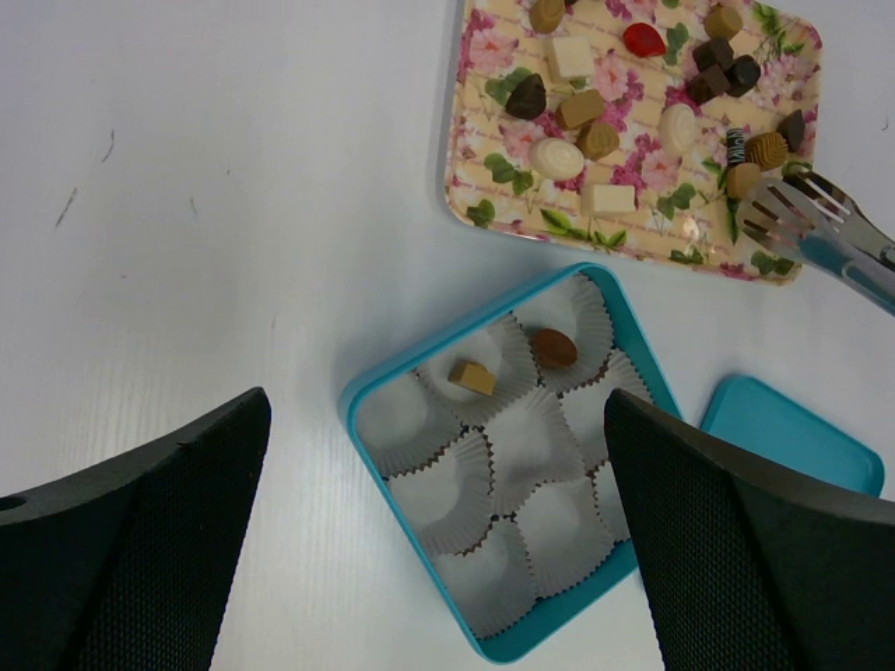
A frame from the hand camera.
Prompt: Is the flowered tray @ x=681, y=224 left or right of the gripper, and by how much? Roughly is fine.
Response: right 18 cm

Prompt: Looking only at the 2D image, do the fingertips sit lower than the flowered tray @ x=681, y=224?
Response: yes

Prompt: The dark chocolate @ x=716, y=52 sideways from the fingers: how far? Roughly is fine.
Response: right 20 cm

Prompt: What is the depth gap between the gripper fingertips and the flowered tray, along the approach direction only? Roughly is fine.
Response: 24 cm

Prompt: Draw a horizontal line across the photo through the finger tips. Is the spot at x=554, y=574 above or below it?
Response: below

